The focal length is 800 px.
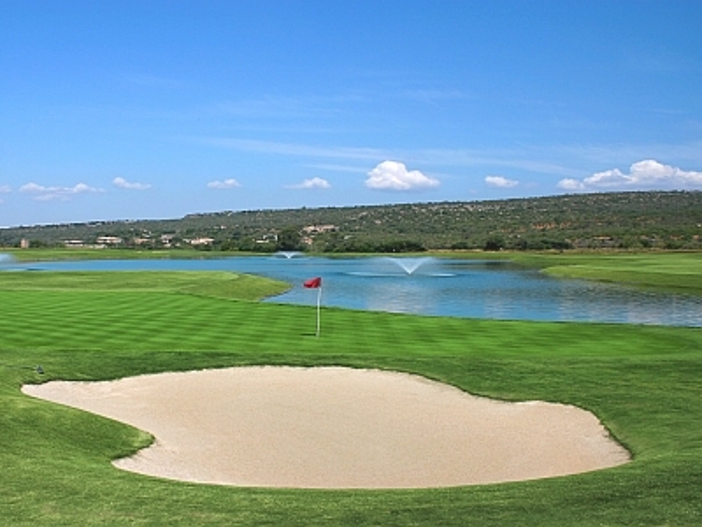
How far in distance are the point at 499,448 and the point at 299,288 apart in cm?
5076

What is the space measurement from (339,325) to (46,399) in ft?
50.1

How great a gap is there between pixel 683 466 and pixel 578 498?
2.27m

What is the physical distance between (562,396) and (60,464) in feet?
33.8

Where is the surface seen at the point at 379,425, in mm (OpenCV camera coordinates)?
(515, 2962, 14737)

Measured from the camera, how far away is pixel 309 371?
765 inches

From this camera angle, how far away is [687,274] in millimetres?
67627

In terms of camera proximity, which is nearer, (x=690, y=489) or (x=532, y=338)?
(x=690, y=489)

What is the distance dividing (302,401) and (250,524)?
854 centimetres

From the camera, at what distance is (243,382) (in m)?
18.0

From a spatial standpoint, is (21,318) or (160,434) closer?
(160,434)

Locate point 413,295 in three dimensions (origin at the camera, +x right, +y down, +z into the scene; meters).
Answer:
(4.21, 2.23, 55.64)

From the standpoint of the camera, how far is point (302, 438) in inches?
541

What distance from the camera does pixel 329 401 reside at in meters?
16.5

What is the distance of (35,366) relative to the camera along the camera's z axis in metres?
18.4

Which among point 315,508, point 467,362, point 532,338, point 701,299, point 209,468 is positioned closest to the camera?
point 315,508

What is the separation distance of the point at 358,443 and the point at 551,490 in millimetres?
4632

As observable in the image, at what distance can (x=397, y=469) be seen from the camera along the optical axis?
1198cm

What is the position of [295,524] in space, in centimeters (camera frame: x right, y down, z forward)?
(-55, 259, 796)

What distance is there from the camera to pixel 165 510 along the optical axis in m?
8.46

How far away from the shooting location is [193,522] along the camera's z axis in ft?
26.2

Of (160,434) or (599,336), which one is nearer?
(160,434)

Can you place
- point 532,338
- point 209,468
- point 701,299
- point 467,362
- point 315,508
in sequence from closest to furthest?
point 315,508 → point 209,468 → point 467,362 → point 532,338 → point 701,299
